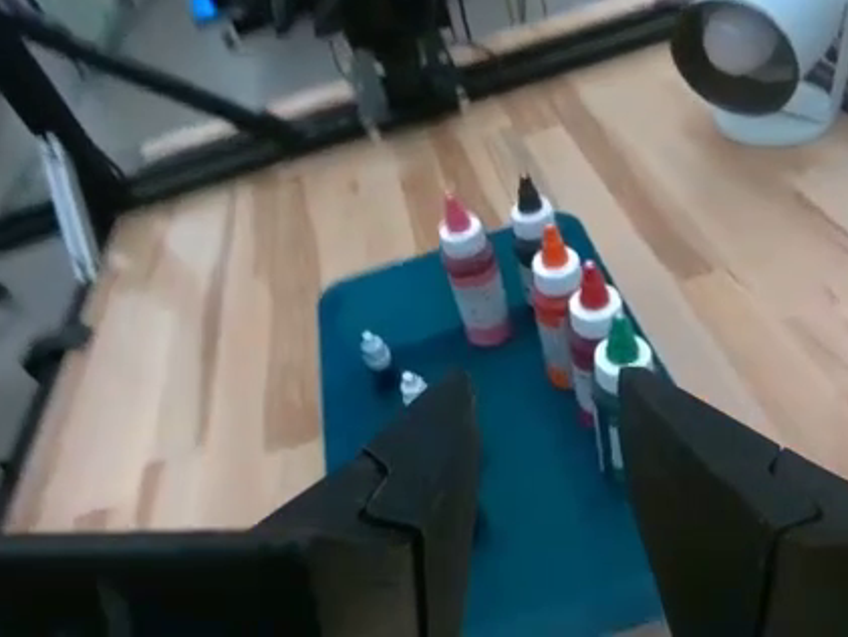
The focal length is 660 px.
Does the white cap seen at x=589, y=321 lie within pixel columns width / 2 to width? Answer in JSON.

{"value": "yes"}

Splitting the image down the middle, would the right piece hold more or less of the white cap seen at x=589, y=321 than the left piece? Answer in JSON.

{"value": "more"}

